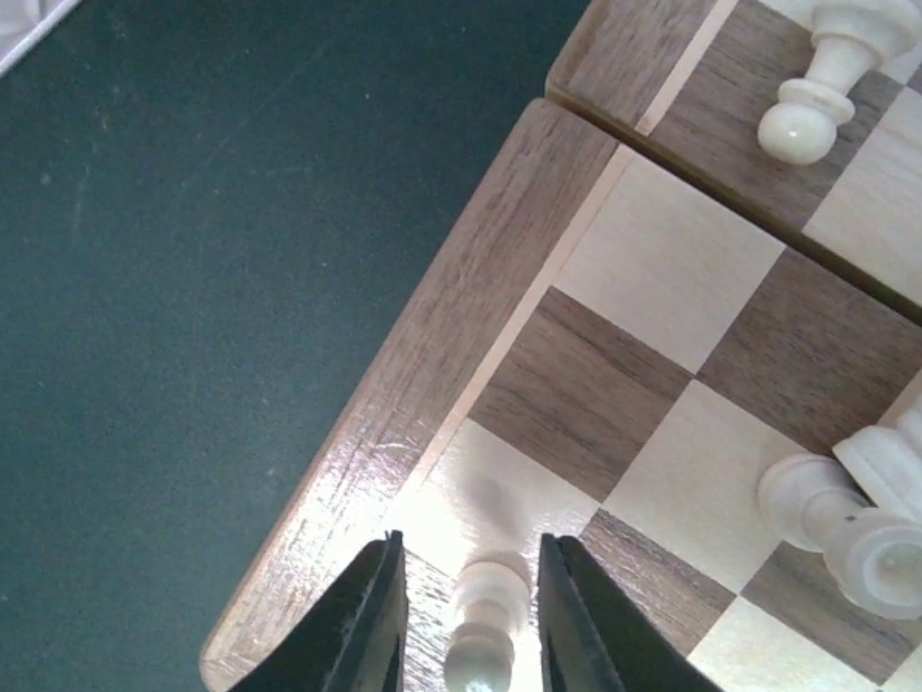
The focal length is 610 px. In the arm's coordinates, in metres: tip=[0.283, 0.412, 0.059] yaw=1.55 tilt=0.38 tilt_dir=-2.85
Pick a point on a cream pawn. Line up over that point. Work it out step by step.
Cream pawn: at (486, 638)
Going straight down, the gripper lands at: (485, 517)
Error right in the image ≈ 0.002 m
Error up in the image ≈ -0.012 m
Image right, in the arm's axes = (cos(yaw), sin(yaw)) = (cos(1.55), sin(1.55)) = (0.021, 1.000)
Image up, in the arm's axes = (-sin(yaw), cos(yaw)) = (-1.000, 0.021)
Move = error right × image right + error up × image up = 0.002 × (0.021, 1.000) + (-0.012) × (-1.000, 0.021) = (0.012, 0.002) m
Goal = tip + move = (0.283, 0.412) + (0.012, 0.002) = (0.295, 0.414) m
Distance to move = √(0.012² + 0.002²) = 0.012 m
Lined up to begin with (within 0.02 m)? 0.012 < 0.02, so yes
